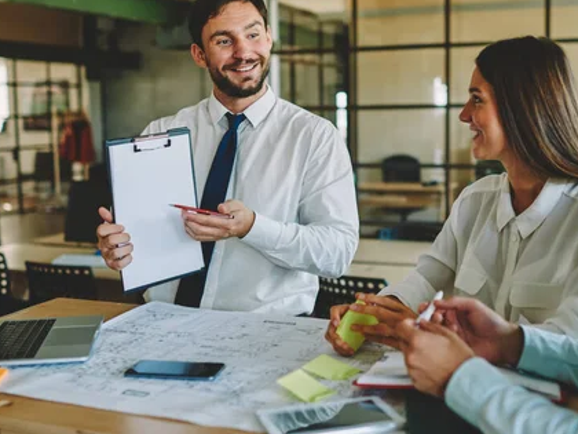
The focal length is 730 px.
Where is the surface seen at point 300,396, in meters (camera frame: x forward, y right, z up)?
(1.54, 0.02, -0.38)

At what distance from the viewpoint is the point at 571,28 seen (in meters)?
8.43

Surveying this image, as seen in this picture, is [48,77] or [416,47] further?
[48,77]

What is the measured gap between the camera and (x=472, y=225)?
7.24 ft

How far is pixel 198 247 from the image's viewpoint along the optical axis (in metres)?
2.35

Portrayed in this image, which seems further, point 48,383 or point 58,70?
point 58,70

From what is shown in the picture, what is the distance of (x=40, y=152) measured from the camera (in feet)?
48.0

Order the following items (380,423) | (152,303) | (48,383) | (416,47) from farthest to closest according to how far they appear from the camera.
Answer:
1. (416,47)
2. (152,303)
3. (48,383)
4. (380,423)

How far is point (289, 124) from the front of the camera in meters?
2.66

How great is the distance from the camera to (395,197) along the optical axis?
9.25 meters

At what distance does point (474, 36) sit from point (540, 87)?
771cm

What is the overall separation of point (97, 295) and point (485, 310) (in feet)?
11.4

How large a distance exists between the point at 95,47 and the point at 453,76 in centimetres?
792

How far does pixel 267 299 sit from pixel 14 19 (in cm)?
1236

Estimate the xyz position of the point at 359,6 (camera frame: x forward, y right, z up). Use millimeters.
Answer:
(9779, 956, 2838)

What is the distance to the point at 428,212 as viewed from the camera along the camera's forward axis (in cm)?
956

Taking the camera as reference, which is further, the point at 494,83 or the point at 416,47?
the point at 416,47

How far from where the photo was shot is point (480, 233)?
2.10 meters

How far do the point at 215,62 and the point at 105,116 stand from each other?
12405 millimetres

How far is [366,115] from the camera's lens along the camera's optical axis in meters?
9.88

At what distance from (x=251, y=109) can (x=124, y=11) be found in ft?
14.1

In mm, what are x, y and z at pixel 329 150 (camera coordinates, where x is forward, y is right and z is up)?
(2613, 146, 237)

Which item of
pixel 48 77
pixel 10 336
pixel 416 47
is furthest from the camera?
pixel 48 77
